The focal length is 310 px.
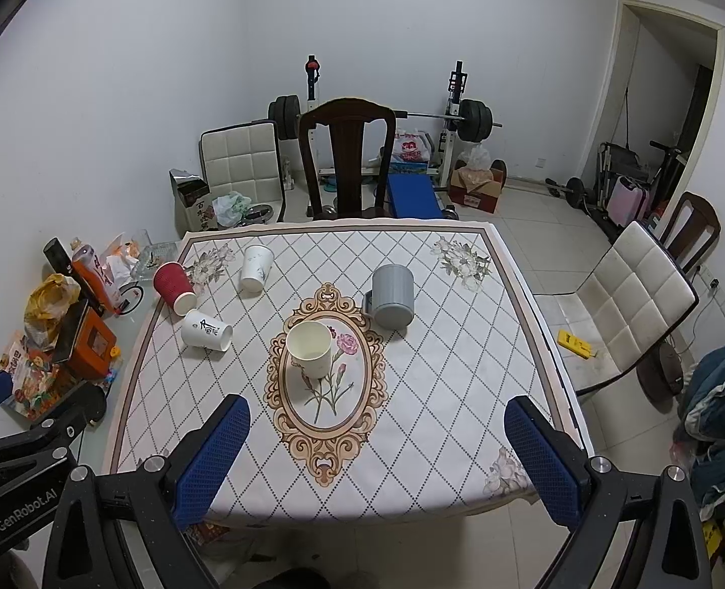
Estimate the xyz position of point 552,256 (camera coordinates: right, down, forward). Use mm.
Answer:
(1331, -281, 1881)

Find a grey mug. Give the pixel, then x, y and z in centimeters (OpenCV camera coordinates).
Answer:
[393, 296], at (5.4, 0.3, 55.3)

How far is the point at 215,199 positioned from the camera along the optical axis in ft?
4.291

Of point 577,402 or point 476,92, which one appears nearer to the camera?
point 577,402

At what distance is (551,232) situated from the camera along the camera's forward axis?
207.9 centimetres

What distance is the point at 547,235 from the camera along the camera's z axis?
204.8 cm

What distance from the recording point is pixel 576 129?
207.7 cm

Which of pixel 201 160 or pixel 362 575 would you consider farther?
pixel 201 160

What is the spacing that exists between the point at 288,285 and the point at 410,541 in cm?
94.6

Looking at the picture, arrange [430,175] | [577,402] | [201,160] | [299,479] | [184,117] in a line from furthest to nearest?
1. [430,175]
2. [201,160]
3. [184,117]
4. [577,402]
5. [299,479]

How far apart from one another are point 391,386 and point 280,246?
0.458 meters

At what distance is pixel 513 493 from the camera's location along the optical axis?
38.0cm

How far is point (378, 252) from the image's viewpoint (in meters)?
0.749

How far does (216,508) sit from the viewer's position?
1.190 feet

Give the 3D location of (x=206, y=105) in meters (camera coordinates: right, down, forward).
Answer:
(-0.824, -1.002, 1.260)

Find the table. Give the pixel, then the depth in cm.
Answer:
(460, 380), 51.9 cm

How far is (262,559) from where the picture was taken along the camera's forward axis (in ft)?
2.386

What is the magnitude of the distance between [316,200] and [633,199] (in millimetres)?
2512

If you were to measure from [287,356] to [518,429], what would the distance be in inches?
19.85
